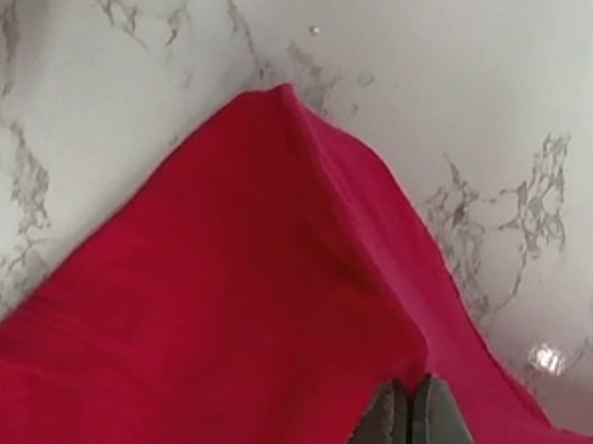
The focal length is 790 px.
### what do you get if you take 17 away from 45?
it's 28

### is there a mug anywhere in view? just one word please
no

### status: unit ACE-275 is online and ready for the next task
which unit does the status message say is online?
the unit that's online is ACE-275.

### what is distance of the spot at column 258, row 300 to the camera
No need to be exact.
12 inches

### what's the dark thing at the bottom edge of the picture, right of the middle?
it's the tip of the gripper.

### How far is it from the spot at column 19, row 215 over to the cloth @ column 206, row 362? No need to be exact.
3 inches

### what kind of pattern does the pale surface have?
it has a marble-like pattern with grey-brown veins.

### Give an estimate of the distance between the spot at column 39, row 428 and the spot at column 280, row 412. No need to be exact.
3 inches

